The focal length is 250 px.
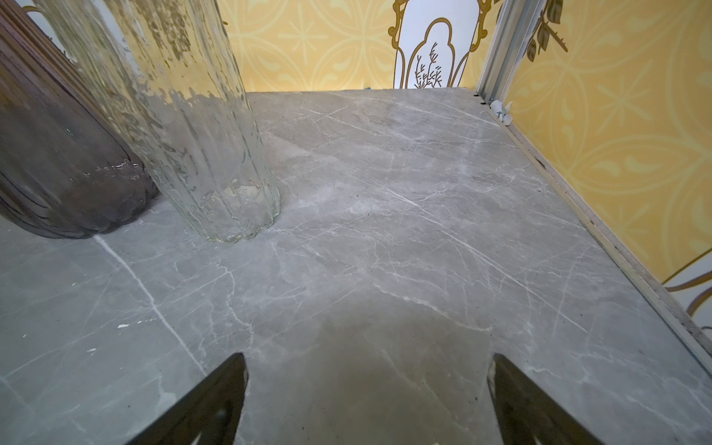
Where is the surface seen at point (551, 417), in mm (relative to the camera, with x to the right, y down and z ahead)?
(49, 47, 65)

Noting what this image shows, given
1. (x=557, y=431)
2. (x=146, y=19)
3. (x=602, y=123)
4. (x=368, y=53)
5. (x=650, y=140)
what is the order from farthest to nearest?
(x=368, y=53)
(x=602, y=123)
(x=650, y=140)
(x=146, y=19)
(x=557, y=431)

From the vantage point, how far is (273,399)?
0.14 metres

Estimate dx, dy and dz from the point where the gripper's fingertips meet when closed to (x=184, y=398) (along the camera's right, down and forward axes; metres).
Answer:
(-0.051, -0.005, -0.026)

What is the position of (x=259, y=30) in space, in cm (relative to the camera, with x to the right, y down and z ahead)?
(-15.7, -27.0, 37.3)

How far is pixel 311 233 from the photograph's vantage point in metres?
0.22

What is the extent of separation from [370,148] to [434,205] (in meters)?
0.11

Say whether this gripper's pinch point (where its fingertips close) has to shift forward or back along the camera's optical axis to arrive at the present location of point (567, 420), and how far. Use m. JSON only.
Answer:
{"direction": "back", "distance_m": 0.031}

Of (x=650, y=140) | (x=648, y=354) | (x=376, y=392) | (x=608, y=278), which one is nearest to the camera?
(x=376, y=392)

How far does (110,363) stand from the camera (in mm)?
151

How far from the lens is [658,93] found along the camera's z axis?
0.23 metres

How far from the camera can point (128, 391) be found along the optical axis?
0.14m

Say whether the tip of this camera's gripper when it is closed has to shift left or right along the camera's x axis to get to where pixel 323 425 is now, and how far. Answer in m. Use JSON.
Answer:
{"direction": "left", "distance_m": 0.023}

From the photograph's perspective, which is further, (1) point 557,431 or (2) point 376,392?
(2) point 376,392

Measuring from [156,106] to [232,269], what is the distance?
0.362 feet

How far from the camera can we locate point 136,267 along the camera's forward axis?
19.1cm

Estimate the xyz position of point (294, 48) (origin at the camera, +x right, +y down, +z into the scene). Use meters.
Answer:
(-0.109, -0.259, 0.394)

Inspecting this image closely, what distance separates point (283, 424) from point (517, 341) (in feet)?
0.51

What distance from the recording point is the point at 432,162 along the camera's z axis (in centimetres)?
29.4

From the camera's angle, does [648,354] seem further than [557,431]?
Yes

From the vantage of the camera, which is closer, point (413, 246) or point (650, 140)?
point (413, 246)

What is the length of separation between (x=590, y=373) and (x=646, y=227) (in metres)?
0.17

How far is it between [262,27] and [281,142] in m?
0.20

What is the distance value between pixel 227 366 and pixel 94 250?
204 millimetres

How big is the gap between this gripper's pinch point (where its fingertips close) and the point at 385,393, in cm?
6.9

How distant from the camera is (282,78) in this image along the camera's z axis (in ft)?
1.38

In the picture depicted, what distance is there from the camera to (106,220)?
0.656 ft
